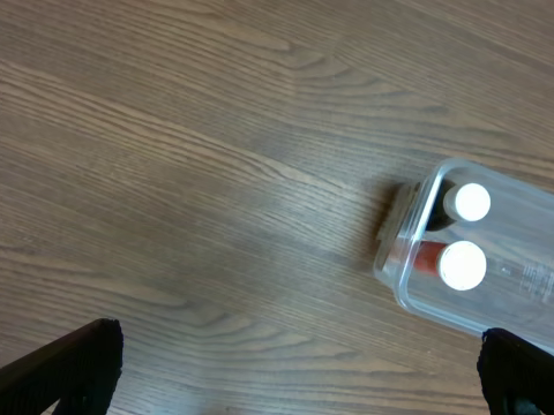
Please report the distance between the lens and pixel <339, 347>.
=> 0.388 m.
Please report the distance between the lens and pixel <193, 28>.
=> 0.384 m.
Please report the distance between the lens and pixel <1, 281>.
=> 0.366 m.
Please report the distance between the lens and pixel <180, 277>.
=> 0.378 m.
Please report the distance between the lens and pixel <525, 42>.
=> 0.411 m.
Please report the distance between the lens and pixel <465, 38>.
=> 0.406 m.
